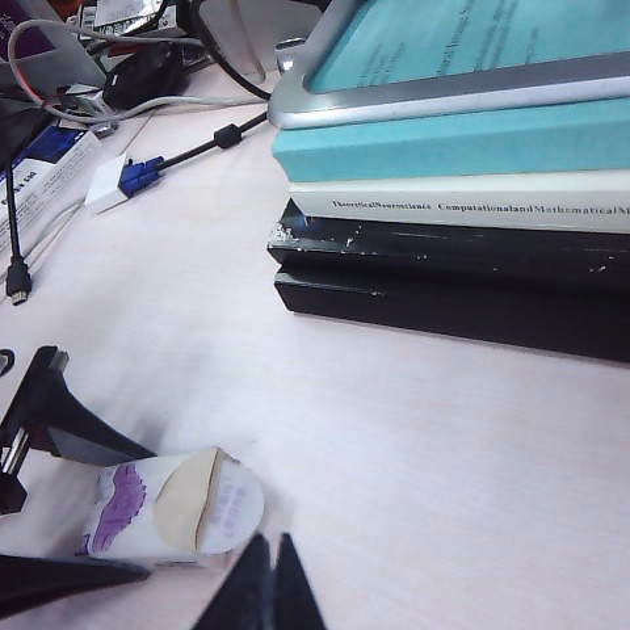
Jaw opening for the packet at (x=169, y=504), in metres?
approx. 0.051 metres

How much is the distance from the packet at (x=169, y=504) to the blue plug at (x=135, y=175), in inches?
approx. 14.1 inches

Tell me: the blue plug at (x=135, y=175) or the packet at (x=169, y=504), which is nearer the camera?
the packet

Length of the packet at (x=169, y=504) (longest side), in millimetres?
approx. 90 millimetres

